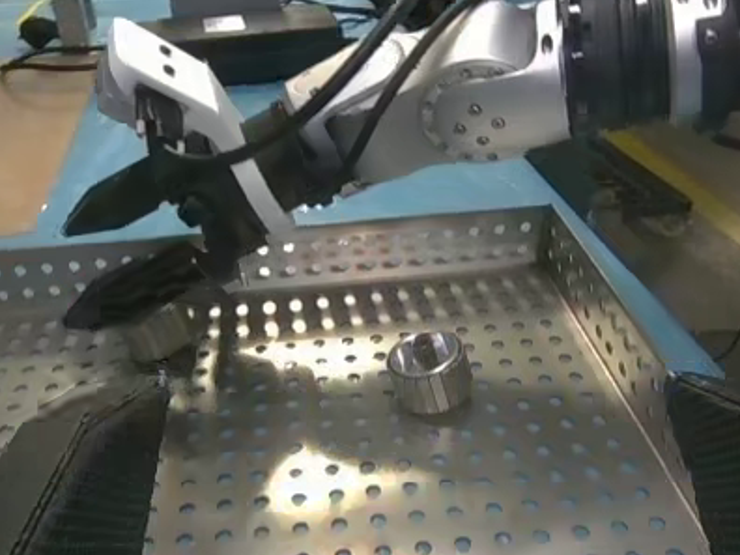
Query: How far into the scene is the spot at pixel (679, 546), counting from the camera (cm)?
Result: 25.3 cm.
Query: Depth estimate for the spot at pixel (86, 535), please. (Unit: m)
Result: 0.071 m.
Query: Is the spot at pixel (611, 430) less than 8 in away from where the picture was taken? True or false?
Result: False.
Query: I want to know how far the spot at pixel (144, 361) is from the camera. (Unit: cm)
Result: 34.9 cm.
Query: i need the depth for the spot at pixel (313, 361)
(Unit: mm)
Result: 349 mm.
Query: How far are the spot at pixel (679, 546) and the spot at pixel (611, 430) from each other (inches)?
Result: 2.4 in.
